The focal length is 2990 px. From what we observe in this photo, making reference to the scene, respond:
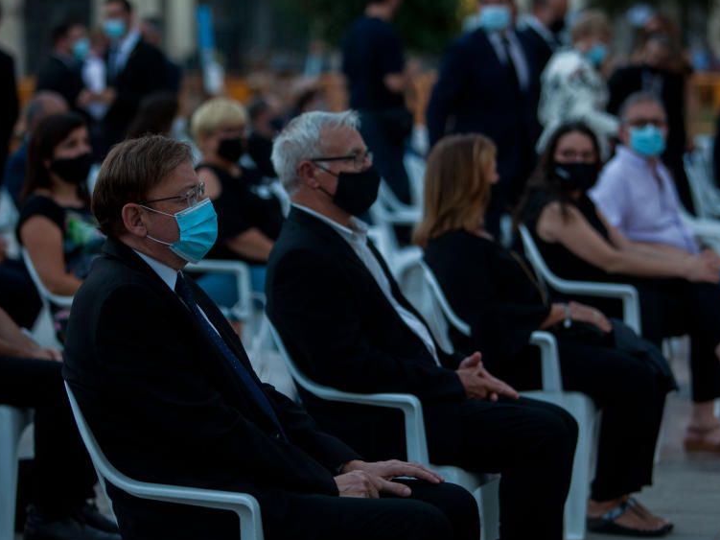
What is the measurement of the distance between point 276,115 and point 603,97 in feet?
30.1

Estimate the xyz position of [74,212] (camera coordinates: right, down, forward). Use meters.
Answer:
(-1.10, -0.22, 11.58)

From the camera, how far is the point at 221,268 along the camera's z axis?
1324cm

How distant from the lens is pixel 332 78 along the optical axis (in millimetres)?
49709

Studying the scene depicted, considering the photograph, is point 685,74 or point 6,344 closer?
point 6,344

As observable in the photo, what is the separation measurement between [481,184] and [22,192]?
225 centimetres

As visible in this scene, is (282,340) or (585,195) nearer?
(282,340)

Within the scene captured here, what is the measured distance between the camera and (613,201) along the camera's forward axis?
13.2m

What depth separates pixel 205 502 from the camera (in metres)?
6.31

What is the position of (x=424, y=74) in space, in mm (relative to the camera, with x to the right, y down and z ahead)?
(1209, -3680, 56348)

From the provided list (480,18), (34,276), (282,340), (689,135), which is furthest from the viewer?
(689,135)

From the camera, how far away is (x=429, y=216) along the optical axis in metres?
10.0

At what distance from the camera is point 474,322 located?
978 centimetres

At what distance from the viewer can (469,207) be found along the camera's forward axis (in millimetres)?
9927

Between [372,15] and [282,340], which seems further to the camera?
[372,15]

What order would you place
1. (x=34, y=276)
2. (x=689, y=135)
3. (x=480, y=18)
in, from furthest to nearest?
1. (x=689, y=135)
2. (x=480, y=18)
3. (x=34, y=276)

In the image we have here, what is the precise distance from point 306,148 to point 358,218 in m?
0.74

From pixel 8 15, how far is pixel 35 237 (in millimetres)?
67910

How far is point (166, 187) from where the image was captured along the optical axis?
679cm

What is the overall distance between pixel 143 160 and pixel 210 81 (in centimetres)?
2574

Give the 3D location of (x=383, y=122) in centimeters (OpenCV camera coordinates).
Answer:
(16, -97, 1971)

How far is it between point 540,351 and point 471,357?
47.0 inches

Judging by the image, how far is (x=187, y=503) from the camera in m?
6.34
